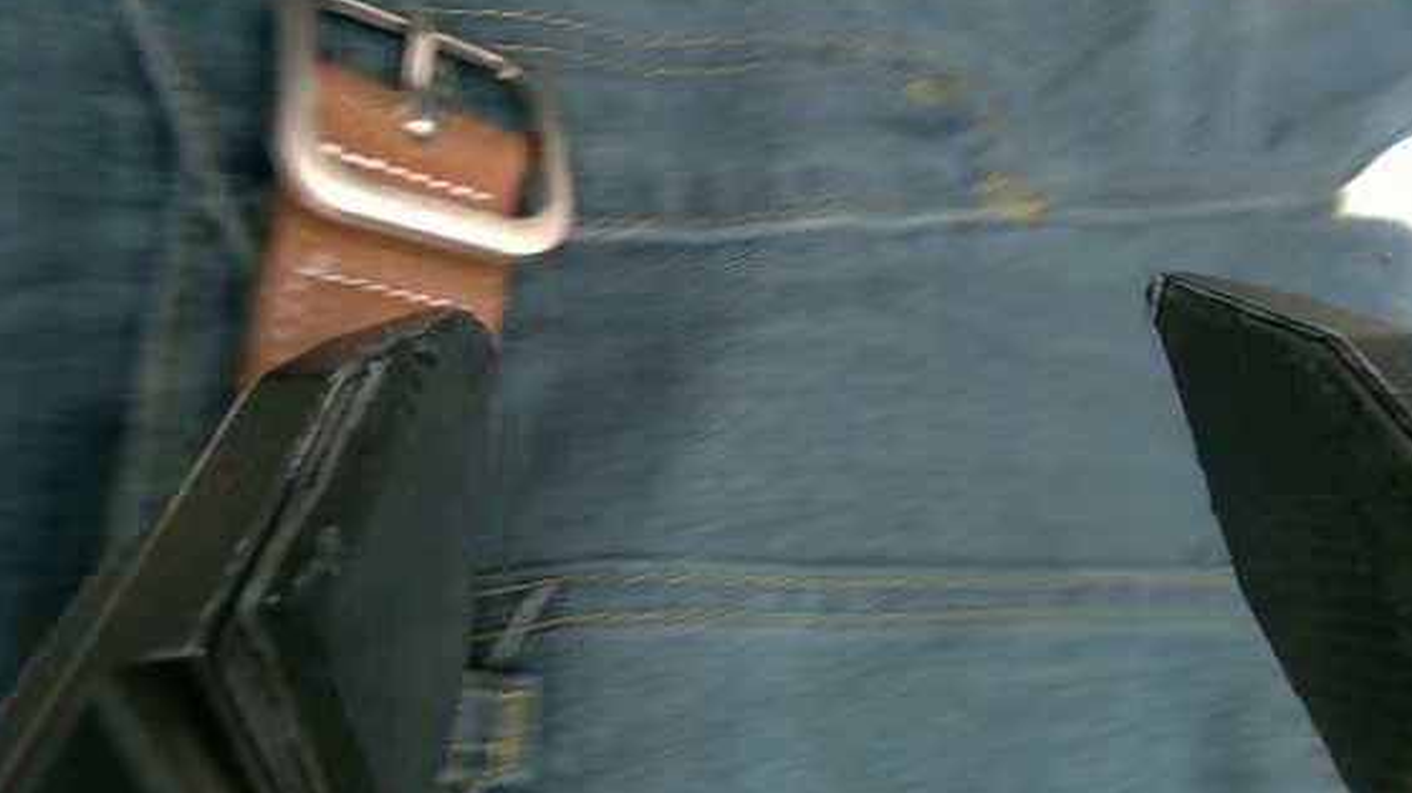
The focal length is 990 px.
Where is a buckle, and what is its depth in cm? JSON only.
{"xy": [332, 190], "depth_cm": 12.8}
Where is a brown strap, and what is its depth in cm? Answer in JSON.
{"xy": [337, 279], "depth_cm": 12.9}
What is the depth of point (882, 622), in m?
0.185
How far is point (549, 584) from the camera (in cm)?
15.3
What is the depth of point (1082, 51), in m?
0.276
